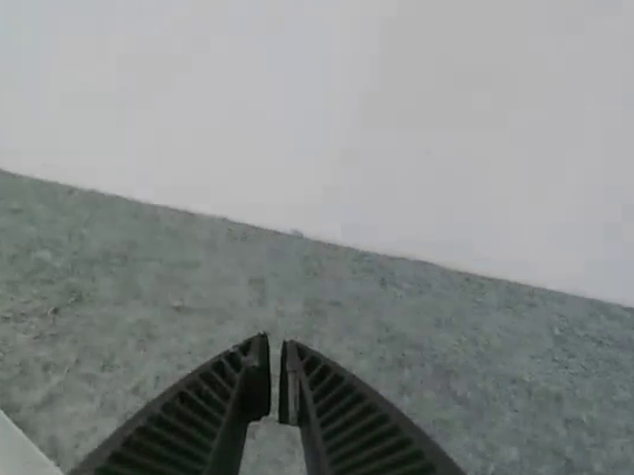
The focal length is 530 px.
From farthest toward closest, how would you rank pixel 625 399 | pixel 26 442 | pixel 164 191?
pixel 164 191
pixel 625 399
pixel 26 442

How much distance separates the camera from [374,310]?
1.275 feet

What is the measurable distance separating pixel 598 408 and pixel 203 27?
1.242 ft

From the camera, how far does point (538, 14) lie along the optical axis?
1.155 feet

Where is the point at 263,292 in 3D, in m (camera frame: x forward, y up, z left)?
(0.388, -0.041, 0.040)

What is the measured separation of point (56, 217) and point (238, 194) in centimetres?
15.1

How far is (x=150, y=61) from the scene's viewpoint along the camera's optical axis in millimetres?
418

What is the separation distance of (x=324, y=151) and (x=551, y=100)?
170 millimetres

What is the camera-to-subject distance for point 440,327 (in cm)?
38.1

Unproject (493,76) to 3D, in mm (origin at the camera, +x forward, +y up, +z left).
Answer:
(376, 113, -125)

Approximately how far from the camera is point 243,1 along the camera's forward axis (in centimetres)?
38.2

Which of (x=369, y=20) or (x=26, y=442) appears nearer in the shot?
(x=26, y=442)

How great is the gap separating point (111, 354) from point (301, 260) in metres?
0.166

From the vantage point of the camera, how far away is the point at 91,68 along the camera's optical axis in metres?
0.433

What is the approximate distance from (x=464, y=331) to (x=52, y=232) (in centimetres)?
32.9

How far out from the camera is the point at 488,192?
41.9 centimetres

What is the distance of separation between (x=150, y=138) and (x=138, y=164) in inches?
1.13

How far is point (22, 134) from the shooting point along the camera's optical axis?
0.472 m

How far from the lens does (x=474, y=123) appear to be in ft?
1.293

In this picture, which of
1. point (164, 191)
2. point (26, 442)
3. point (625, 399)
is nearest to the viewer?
point (26, 442)

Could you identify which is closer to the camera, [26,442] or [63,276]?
[26,442]

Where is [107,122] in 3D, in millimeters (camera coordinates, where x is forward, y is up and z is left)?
(453, 98, 179)

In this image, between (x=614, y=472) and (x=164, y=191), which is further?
(x=164, y=191)
